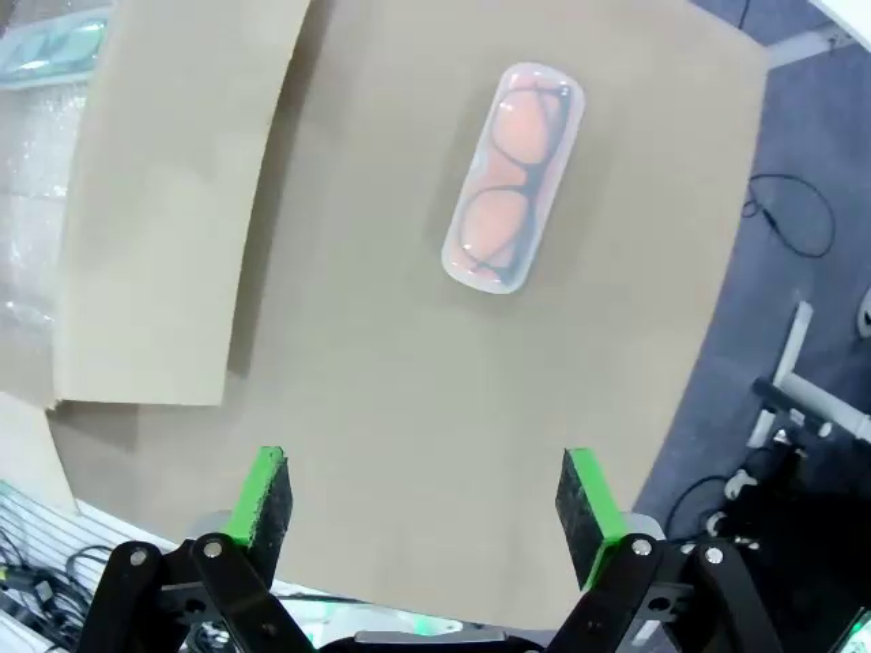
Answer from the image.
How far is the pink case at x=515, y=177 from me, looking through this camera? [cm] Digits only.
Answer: 33.5
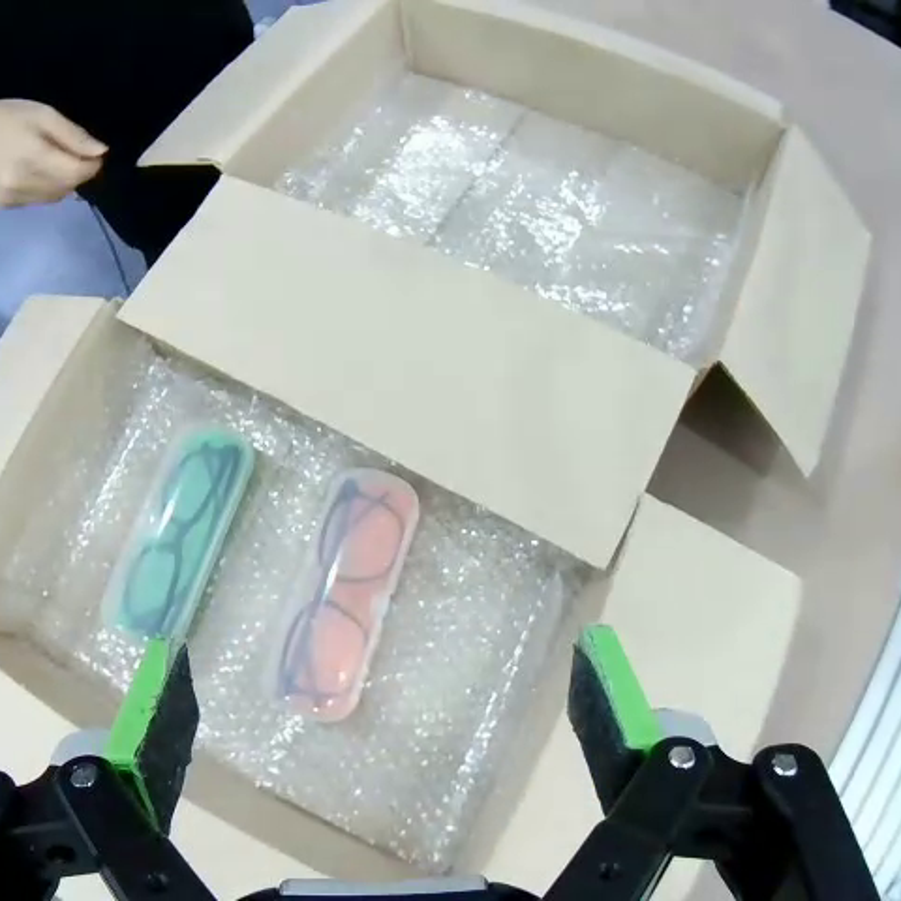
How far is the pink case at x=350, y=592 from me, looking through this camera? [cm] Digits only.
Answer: 44.7
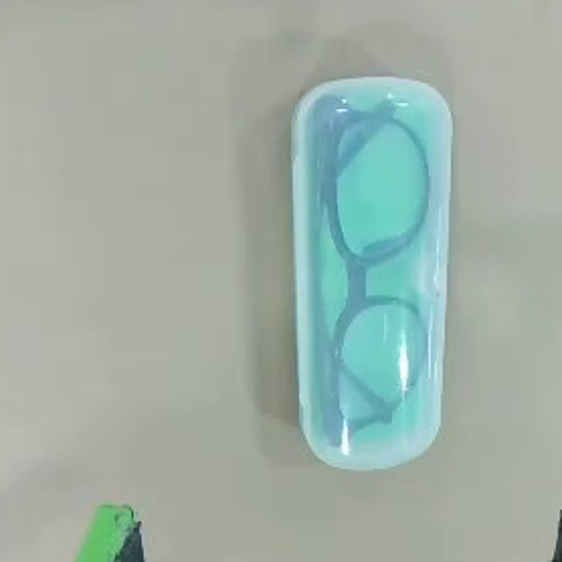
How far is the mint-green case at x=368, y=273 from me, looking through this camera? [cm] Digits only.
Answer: 28.9
